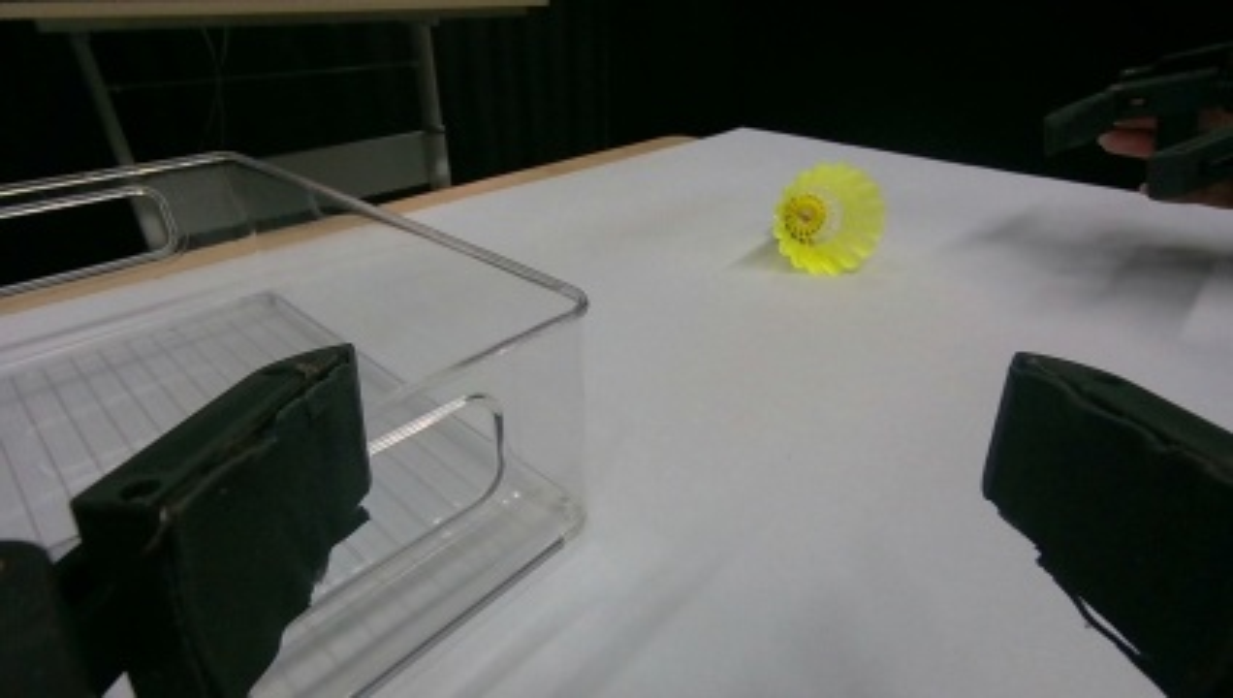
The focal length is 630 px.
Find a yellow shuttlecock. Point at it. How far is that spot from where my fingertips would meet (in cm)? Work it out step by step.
Where the fingertips would meet: pixel (670, 391), depth ≈ 11.4 cm
Yellow shuttlecock: pixel (827, 210), depth ≈ 37.9 cm
Ahead = object depth - fingertip depth = 37.9 - 11.4 = 26.5 cm
Right of the fingertips ≈ 11.7 cm
Down from the fingertips ≈ -9.1 cm
Distance = sqrt(ahead^2 + right^2 + down^2) = sqrt(26.5^2 + 11.7^2 + (-9.1)^2) = 30.4 cm
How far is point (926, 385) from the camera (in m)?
0.272
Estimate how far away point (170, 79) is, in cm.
128.3
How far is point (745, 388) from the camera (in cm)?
26.9
